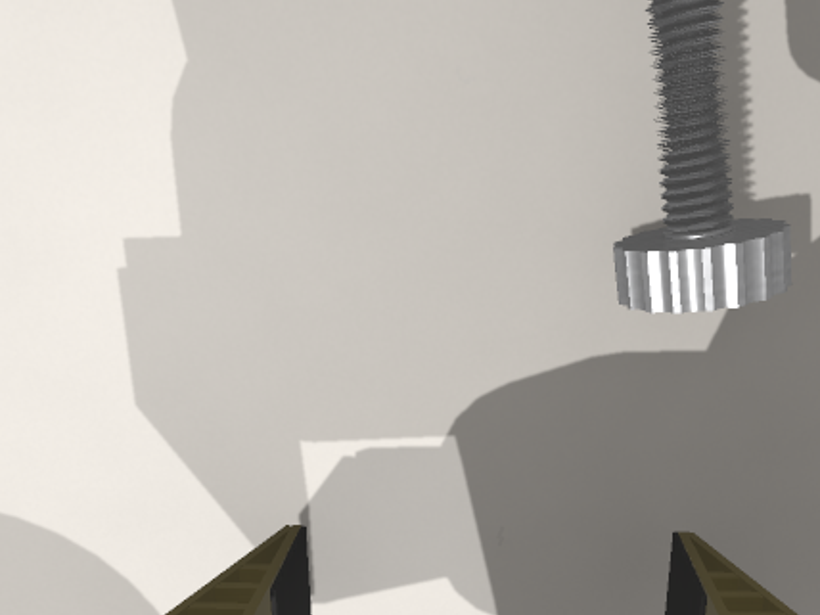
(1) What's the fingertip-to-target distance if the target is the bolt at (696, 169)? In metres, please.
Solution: Distance is 0.072m.
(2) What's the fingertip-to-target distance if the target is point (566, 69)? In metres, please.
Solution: Distance is 0.080m.
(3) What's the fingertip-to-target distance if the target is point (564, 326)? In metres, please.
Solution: Distance is 0.043m.
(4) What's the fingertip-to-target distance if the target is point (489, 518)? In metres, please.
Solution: Distance is 0.010m.
